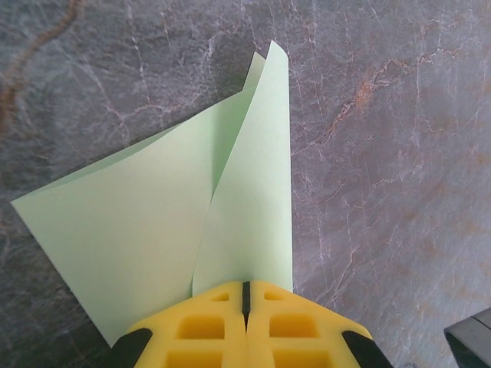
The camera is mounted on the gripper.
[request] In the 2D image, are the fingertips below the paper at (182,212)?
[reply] Yes.
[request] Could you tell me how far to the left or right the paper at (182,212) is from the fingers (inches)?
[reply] 0.6 inches to the left or so.
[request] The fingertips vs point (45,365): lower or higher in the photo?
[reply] In the photo, the fingertips appear higher than point (45,365).
